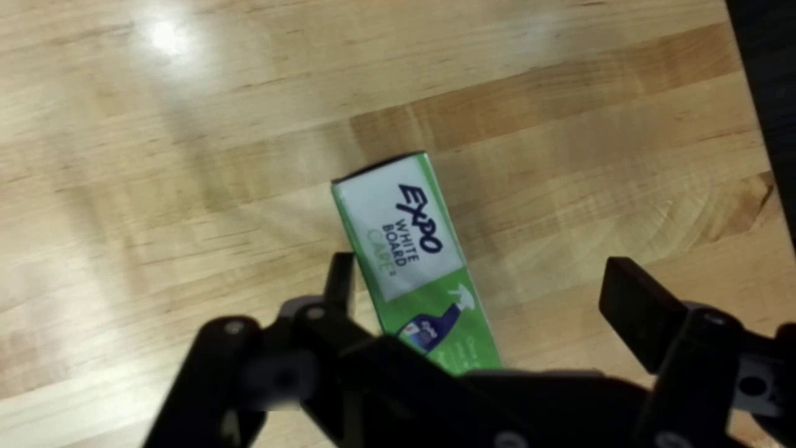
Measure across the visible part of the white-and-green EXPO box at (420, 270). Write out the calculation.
Physical size ≈ 3.4 cm
Opposite edges: (369, 289), (464, 255)
Apparent size = sqrt((464 - 369)^2 + (289 - 255)^2) = 101 px
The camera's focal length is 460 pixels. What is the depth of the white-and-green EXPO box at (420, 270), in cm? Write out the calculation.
Distance = focal length * physical size / apparent size = 460 * 3.4 / 101 = 15.5 cm
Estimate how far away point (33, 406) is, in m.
0.201
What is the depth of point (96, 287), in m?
0.203
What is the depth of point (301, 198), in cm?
21.1
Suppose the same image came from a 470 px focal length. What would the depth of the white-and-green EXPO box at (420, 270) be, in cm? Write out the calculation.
Distance = focal length * physical size / apparent size = 470 * 3.4 / 101 = 15.8 cm
